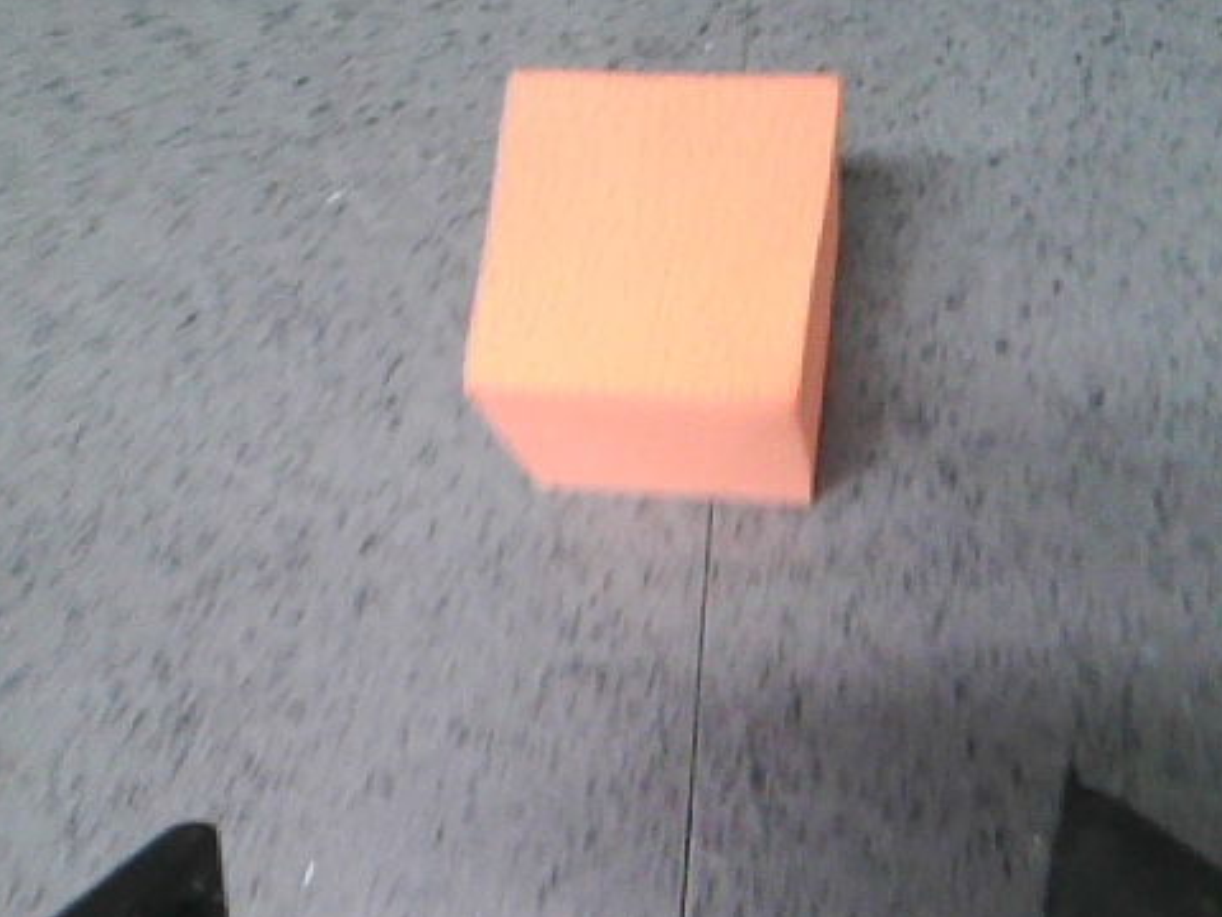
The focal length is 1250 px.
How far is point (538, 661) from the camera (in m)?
0.268
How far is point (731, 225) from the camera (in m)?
0.219
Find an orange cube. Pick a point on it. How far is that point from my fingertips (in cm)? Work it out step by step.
Where the fingertips would meet: pixel (647, 900), depth ≈ 11.7 cm
Orange cube: pixel (655, 286), depth ≈ 21.8 cm
Forward = object depth − fingertip depth = 21.8 − 11.7 = 10.1 cm
Right of the fingertips ≈ 0.4 cm
Down from the fingertips ≈ -7.9 cm
Distance = √(forward² + right² + down²) = √(10.1² + 0.4² + (-7.9)²) = 12.8 cm
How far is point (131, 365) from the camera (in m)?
0.300
